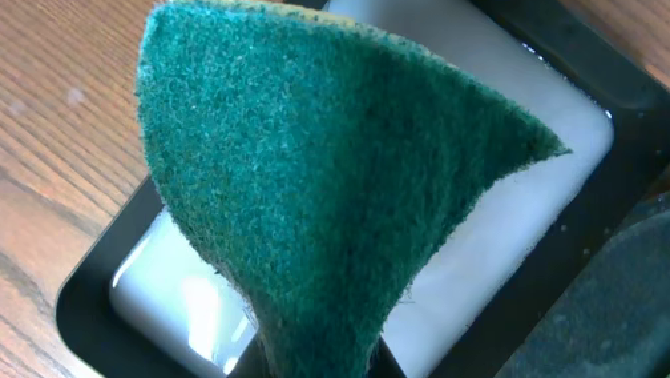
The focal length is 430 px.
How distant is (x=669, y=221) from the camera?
9.68 inches

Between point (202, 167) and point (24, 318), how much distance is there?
24.6cm

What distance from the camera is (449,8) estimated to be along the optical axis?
0.767 feet

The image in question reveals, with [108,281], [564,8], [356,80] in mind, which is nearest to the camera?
[356,80]

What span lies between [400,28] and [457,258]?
130 millimetres

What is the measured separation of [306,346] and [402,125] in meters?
0.03

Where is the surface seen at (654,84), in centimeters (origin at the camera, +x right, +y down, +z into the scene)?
(14.8, -4.9, 20.4)

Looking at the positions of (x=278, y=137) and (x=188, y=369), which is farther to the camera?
(x=188, y=369)

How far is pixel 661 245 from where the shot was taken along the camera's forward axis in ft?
0.81

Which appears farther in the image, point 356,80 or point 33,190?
point 33,190

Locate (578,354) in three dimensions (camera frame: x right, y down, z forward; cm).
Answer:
(13.7, 9.3, 24.9)

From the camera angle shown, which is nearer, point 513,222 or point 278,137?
point 278,137

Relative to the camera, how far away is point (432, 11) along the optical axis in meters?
0.23

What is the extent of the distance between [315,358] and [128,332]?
209 mm

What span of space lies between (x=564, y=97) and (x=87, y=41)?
264 mm

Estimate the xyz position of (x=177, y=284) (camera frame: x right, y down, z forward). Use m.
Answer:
(-0.087, 0.052, 0.235)

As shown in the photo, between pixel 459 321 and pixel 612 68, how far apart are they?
0.15 metres

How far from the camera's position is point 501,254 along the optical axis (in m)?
0.24

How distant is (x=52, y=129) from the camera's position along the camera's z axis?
0.760 feet

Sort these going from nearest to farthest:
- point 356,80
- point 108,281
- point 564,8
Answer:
point 356,80
point 564,8
point 108,281

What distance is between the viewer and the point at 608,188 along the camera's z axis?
0.23m

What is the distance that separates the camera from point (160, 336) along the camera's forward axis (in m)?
0.24

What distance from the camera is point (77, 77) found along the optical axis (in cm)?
23.1
